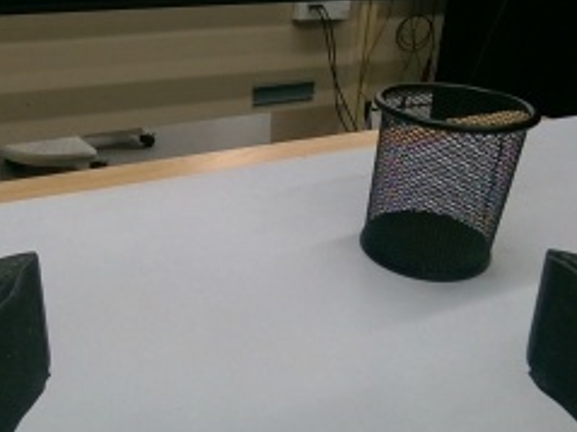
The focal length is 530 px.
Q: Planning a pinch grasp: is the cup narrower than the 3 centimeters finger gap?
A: no
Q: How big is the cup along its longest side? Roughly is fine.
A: ~13 centimeters
